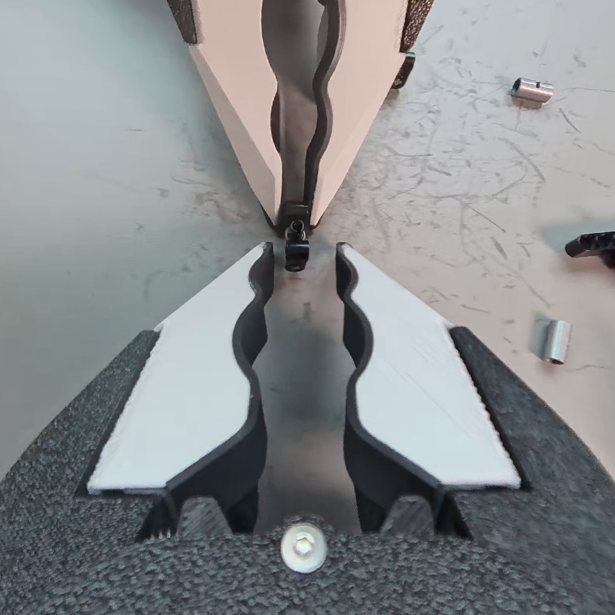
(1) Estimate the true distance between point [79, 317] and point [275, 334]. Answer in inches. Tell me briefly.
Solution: Estimated: 2.7 in.
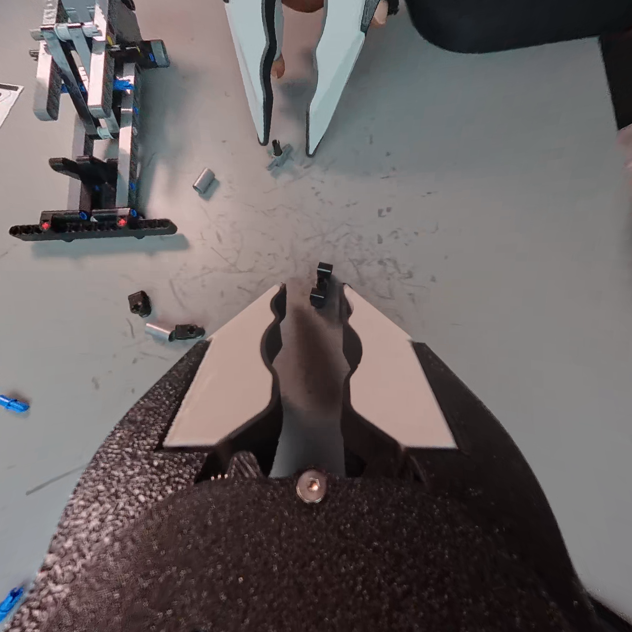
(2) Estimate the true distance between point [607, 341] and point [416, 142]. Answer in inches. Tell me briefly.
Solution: Estimated: 6.6 in.
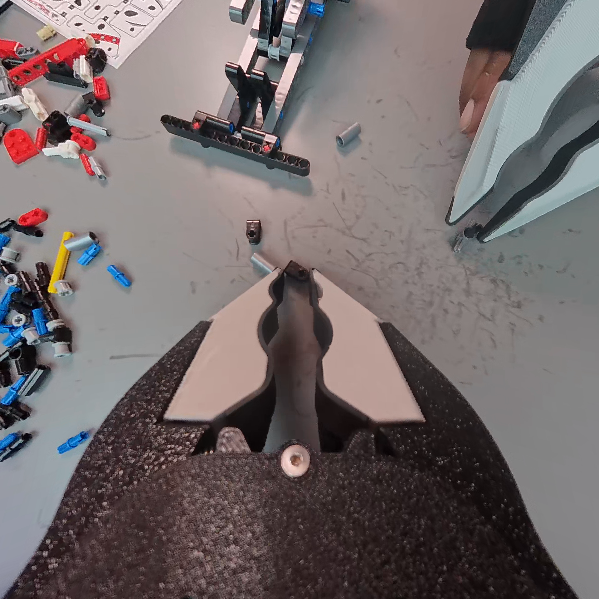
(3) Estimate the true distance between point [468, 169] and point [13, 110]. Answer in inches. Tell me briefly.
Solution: Estimated: 11.7 in.
